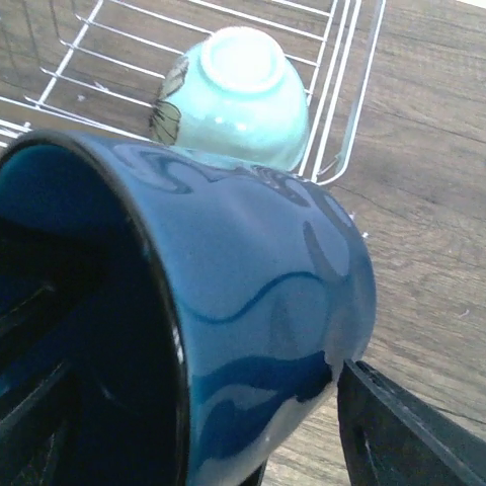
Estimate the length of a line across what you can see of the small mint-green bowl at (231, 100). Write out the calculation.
Actual size: about 9.7 cm
Opposite edges: (166, 77), (307, 108)
Size in pixels = sqrt((307 - 166)^2 + (108 - 77)^2) = 144 px
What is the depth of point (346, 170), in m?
0.323
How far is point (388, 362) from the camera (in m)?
0.272
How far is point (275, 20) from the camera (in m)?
0.375
